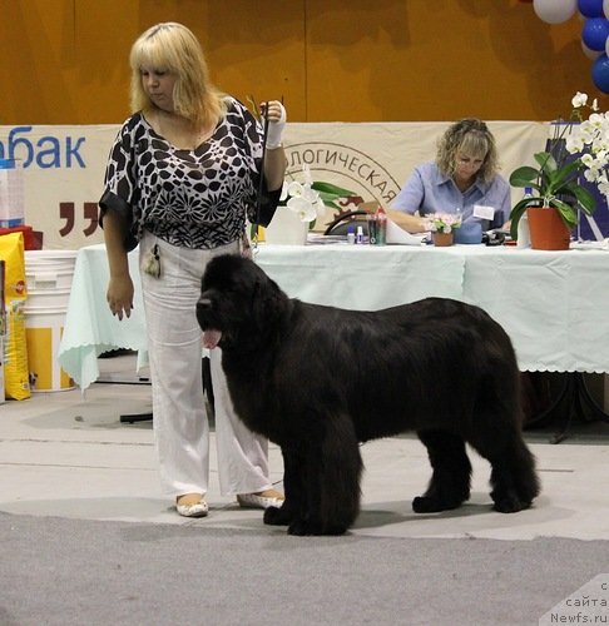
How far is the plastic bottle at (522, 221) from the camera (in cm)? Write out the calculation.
Opposite edges: (526, 187), (522, 248)
Physical size ≈ 28.4 cm
Size in pixels = √((526 - 522)² + (248 - 187)²) = 61 px
Focal length ≈ 1390 px
Depth = focal length · physical size / size in pixels = 1390 · 28.4 / 61 = 647.1 cm
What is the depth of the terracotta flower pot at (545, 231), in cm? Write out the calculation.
Opposite edges: (528, 228), (570, 228)
Physical size ≈ 19.0 cm
Size in pixels = 570 - 528 = 42 px
Depth = focal length · physical size / size in pixels = 1390 · 19.0 / 42 = 628.8 cm
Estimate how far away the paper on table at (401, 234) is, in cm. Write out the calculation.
Opposite edges: (385, 227), (424, 242)
Physical size ≈ 20.0 cm
Size in pixels = √((424 - 385)² + (242 - 227)²) = 42 px
Depth = focal length · physical size / size in pixels = 1390 · 20.0 / 42 = 661.9 cm
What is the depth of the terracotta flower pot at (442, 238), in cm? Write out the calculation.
Opposite edges: (431, 239), (453, 239)
Physical size ≈ 10.8 cm
Size in pixels = 453 - 431 = 22 px
Depth = focal length · physical size / size in pixels = 1390 · 10.8 / 22 = 682.4 cm
